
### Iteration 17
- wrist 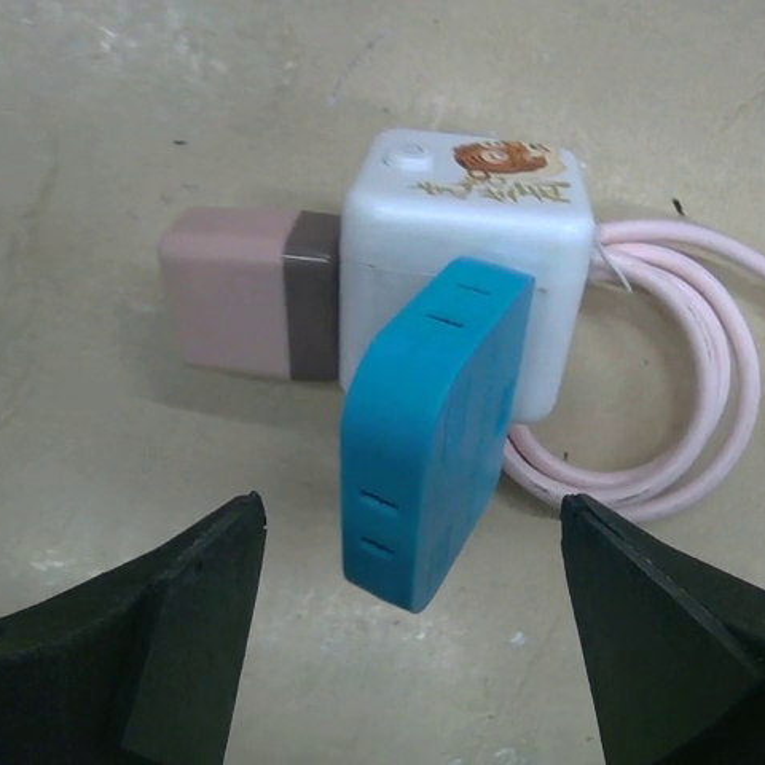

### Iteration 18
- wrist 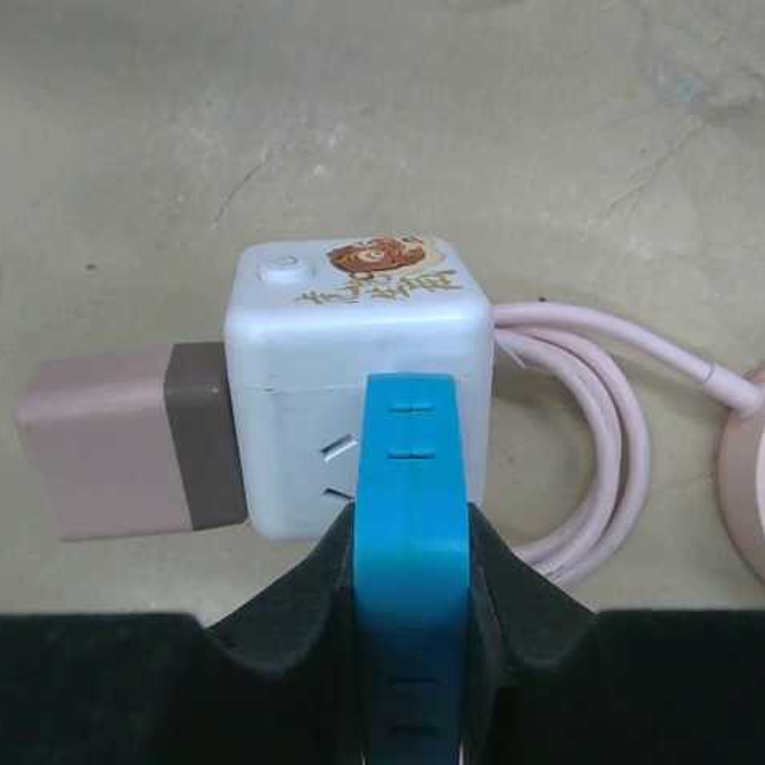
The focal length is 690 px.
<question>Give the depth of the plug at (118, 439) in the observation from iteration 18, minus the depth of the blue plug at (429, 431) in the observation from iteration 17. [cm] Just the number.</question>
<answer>3.6</answer>
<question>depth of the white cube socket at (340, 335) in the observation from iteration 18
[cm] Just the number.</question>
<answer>13.7</answer>
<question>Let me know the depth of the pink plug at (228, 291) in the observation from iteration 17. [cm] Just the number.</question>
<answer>16.9</answer>
